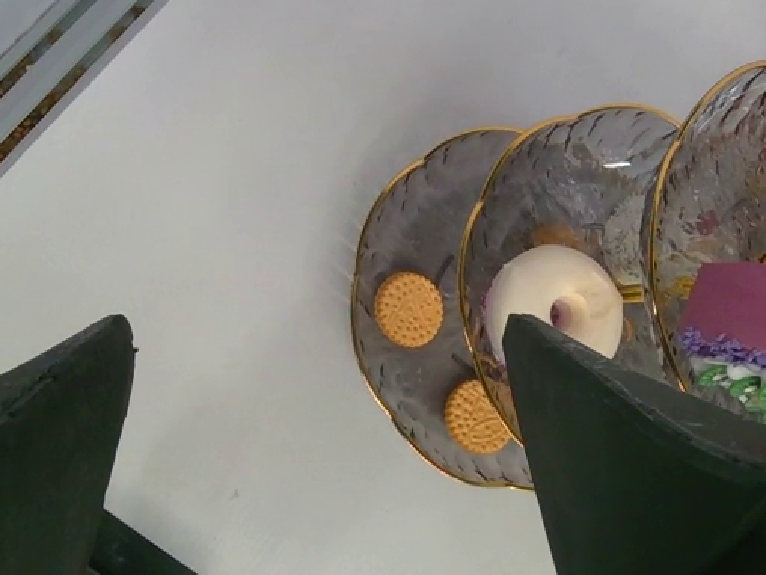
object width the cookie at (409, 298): 0.050 m
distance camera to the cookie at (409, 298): 0.427 m
